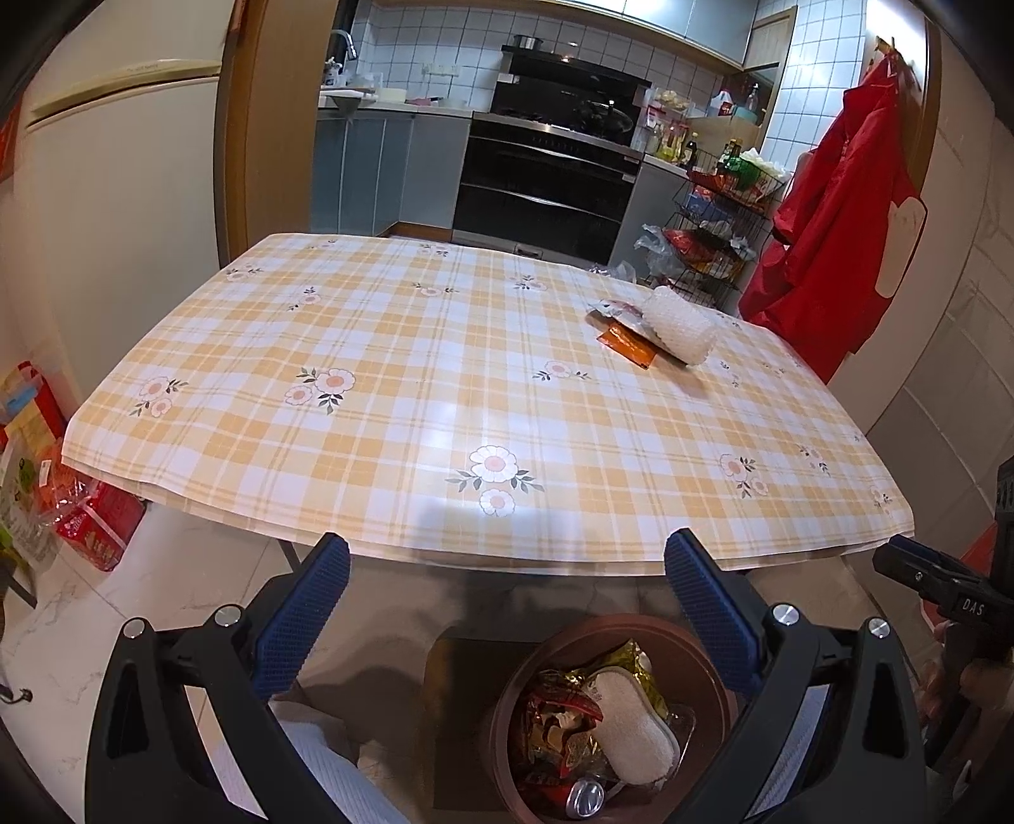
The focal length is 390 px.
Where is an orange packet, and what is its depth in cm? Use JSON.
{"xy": [625, 341], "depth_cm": 50.3}
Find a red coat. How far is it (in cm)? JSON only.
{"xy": [811, 290], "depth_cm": 64.7}
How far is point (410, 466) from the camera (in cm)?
29.6
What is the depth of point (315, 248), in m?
0.582
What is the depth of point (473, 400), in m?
0.366
